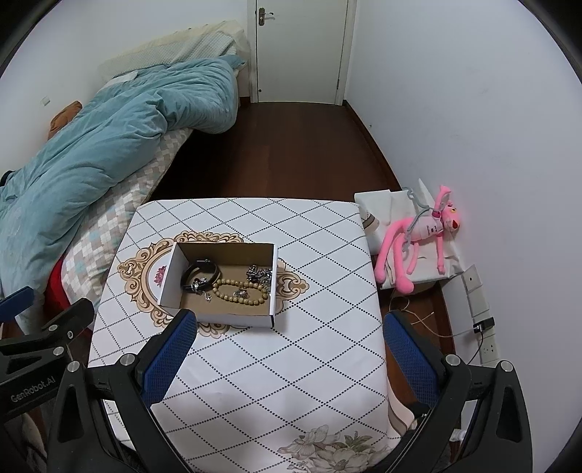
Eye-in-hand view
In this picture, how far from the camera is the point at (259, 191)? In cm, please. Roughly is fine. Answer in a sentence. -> Looking through the camera, the point at (259, 191) is about 119 cm away.
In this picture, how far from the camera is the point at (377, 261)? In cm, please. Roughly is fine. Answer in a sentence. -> Looking through the camera, the point at (377, 261) is about 72 cm away.
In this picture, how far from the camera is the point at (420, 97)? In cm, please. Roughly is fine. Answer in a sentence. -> Looking through the camera, the point at (420, 97) is about 76 cm away.
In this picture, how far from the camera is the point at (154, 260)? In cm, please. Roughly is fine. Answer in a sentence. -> Looking through the camera, the point at (154, 260) is about 42 cm away.
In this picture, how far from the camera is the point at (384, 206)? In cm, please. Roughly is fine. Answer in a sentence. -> Looking through the camera, the point at (384, 206) is about 85 cm away.
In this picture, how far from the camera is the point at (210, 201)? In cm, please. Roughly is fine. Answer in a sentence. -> Looking through the camera, the point at (210, 201) is about 51 cm away.
